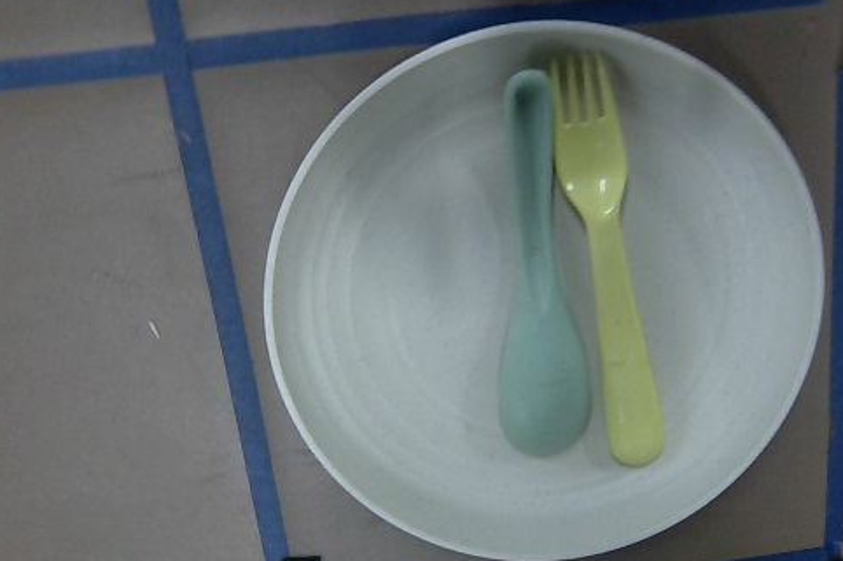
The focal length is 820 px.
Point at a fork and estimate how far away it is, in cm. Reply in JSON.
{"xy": [590, 149], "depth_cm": 28.8}
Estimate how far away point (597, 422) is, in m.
0.341
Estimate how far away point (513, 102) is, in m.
0.280
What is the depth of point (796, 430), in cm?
35.3
